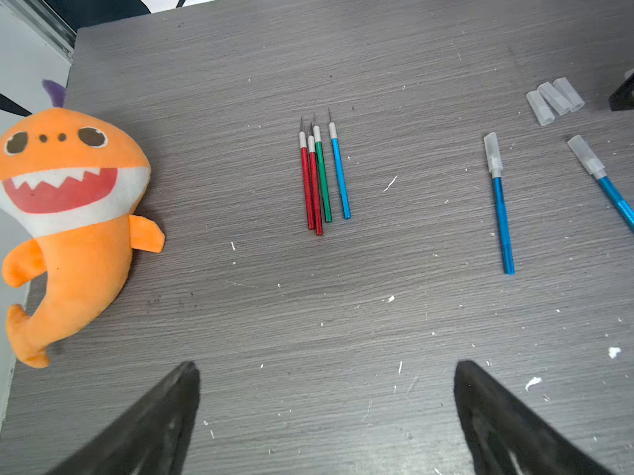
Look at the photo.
Distance of pixel column 15, row 181 from the lens? Measure in metres.
Answer: Estimated at 0.235 m.
What's the camera's distance to pixel column 543, row 396? Measure in metres.
Answer: About 0.229 m.
What's the camera depth reading for pixel column 500, row 60? Measure in metres.
Answer: I'd say 0.322 m.
Find the distance between pixel column 264, row 146 and the camera. Measure in metres.
Answer: Roughly 0.329 m.
Depth of pixel column 447, row 282 from the viewer? Measure in metres.
Answer: Roughly 0.262 m.
If you measured straight from pixel column 436, row 360 to pixel column 543, row 396 with a ruler, what would you get? Measure in metres.
Answer: I get 0.089 m.
Find the distance between pixel column 436, row 360 and the camera. Measure in metres.
Answer: The depth is 0.246 m.
